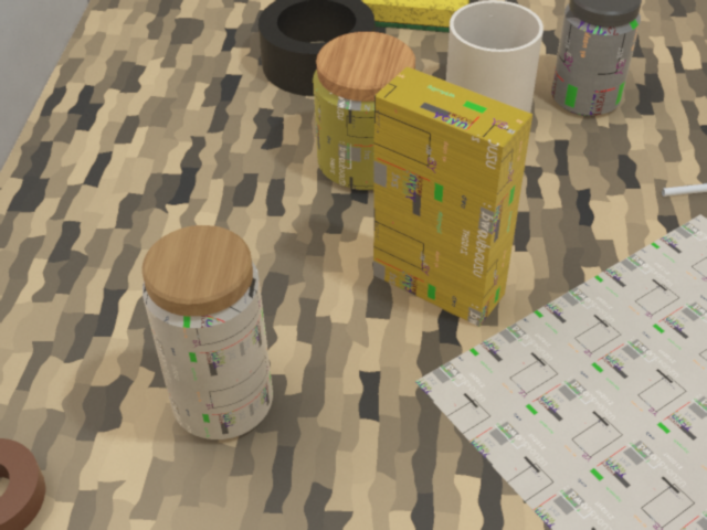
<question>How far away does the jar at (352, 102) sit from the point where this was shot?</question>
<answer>Roughly 74.7 cm.</answer>
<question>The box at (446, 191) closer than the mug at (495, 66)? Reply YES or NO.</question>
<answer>YES.</answer>
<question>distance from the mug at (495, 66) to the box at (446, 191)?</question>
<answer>About 21.6 cm apart.</answer>
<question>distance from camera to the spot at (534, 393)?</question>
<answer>Roughly 66.5 cm.</answer>
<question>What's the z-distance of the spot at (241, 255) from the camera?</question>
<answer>Around 56.3 cm.</answer>
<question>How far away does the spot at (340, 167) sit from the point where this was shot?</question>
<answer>Estimated at 79.5 cm.</answer>
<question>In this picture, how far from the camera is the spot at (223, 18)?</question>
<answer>It's about 100.3 cm away.</answer>
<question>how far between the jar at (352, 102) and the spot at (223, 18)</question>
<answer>Around 32.0 cm.</answer>
